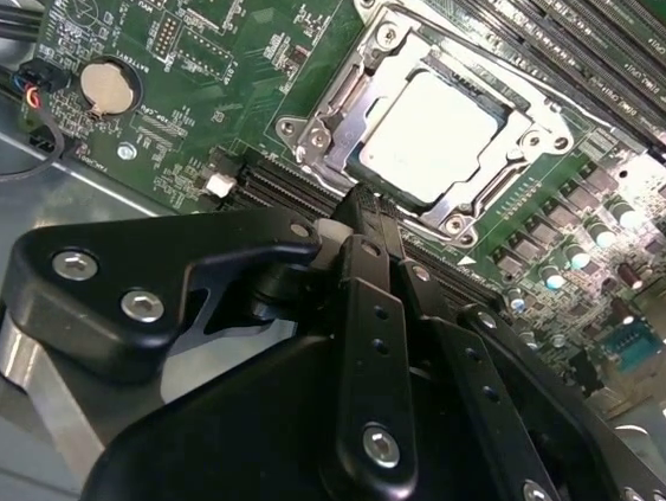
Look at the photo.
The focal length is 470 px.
- For this image, is the camera closer to the surface at (478, 37) or not, when compared with the surface at (324, 269)?
- no
- Which of the surface at (645, 17) and the surface at (160, 198) is the camera farther from?
- the surface at (160, 198)
- What's the z-distance of the surface at (590, 313) from the camera?
- ~9.2 inches
- How far away from the viewer does the surface at (231, 410) sit?
- ~2.6 inches
- What's the camera depth reading for the surface at (363, 51)?
- ~6.5 inches
- how far is it the surface at (324, 269) to the surface at (231, 410)
- ~2.0 inches
- Find the distance between the surface at (478, 37) and the surface at (645, 17).
- ~2.2 inches
